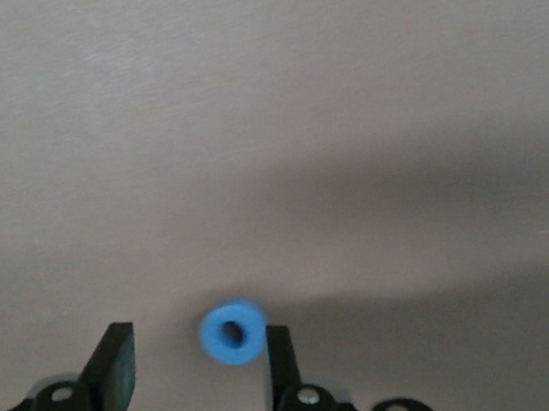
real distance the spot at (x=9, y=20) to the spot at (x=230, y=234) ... 12.4 cm
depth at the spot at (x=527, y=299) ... 20.4 cm
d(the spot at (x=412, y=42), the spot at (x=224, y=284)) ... 11.8 cm
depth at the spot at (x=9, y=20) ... 19.4 cm
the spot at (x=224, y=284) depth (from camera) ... 20.9 cm
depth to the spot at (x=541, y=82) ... 18.9 cm
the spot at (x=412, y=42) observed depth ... 18.9 cm
